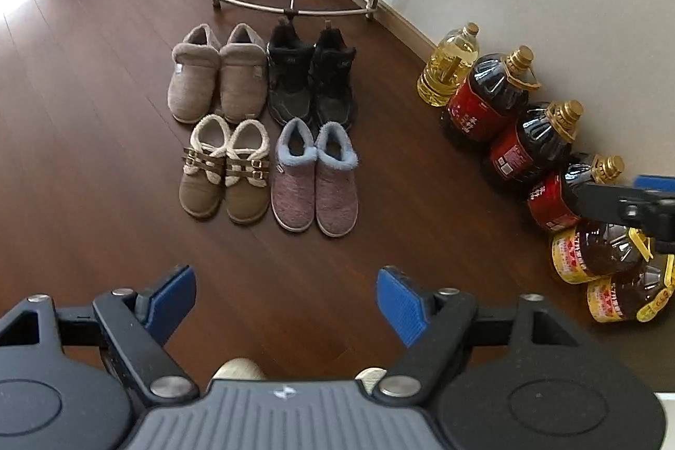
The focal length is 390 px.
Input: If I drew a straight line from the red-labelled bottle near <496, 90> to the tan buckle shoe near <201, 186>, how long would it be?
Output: 70.0 cm
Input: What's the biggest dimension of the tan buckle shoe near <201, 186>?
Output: 24.3 cm
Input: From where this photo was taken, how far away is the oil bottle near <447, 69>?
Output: 91.0 cm
